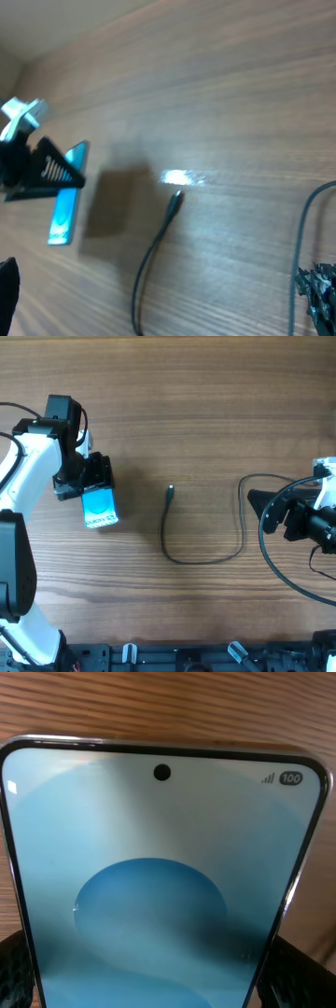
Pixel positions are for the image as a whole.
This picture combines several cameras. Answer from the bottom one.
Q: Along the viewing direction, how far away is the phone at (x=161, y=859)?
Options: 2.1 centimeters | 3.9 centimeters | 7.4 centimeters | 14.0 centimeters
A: 7.4 centimeters
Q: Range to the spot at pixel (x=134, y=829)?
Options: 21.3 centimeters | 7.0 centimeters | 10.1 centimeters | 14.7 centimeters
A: 7.0 centimeters
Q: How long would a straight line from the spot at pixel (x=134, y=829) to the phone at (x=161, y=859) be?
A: 1.0 centimeters.
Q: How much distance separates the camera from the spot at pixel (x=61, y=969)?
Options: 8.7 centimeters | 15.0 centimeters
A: 8.7 centimeters
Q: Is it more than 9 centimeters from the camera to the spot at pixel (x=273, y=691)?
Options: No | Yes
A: Yes
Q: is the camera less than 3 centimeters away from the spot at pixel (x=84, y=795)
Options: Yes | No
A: No
